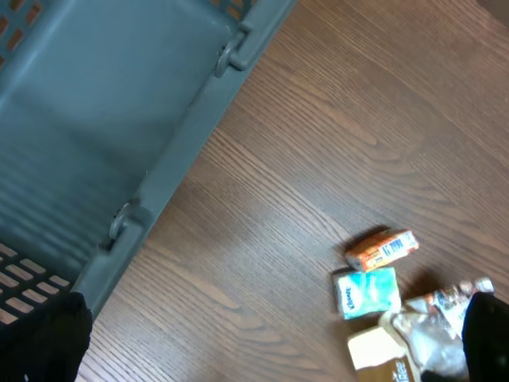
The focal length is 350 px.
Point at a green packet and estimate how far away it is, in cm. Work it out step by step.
Position in the image: (367, 288)
Endpoints: (337, 297), (397, 286)
Span in pixels = √((397 − 337)² + (297 − 286)²) = 61 px
Physical span ≈ 7.6 cm
Depth = focal length × physical span / span in pixels = 350 × 7.6 / 61 = 43.6 cm
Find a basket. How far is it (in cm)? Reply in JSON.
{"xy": [77, 89], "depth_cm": 40.7}
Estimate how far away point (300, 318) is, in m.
0.45
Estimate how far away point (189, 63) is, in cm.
42.2
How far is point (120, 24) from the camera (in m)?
0.41
